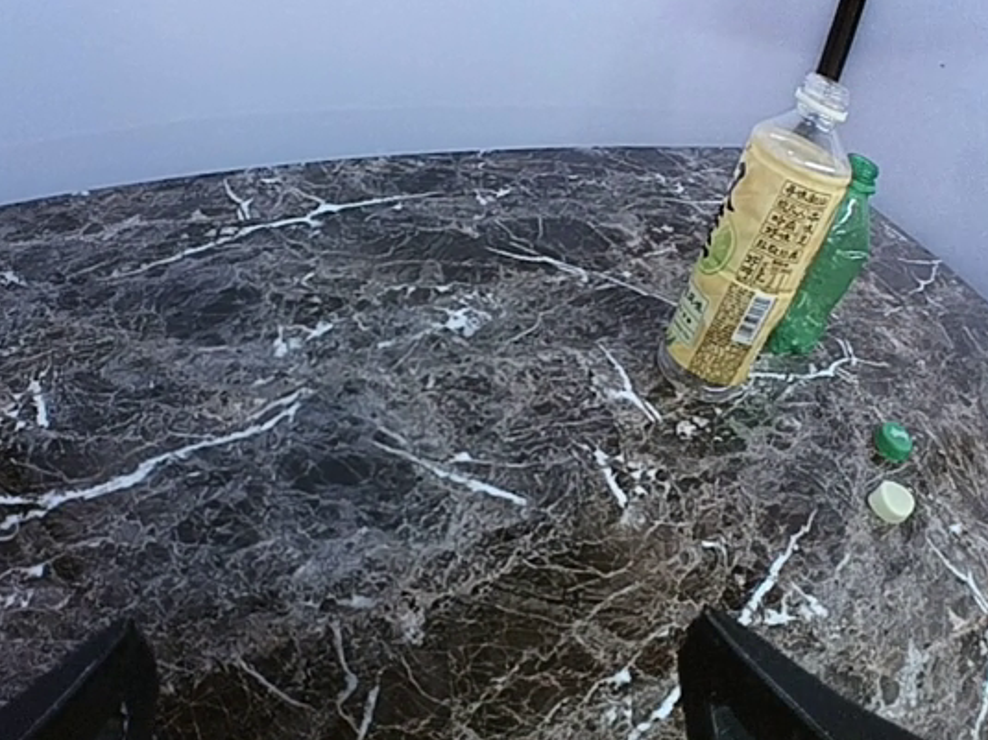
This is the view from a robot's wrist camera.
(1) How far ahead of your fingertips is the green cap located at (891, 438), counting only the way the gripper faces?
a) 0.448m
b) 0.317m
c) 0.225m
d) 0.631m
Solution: c
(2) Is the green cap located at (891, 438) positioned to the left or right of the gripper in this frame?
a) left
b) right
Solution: b
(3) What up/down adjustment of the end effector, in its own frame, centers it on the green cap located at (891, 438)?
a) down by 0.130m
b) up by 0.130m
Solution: a
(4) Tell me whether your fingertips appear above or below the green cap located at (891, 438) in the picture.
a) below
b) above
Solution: a
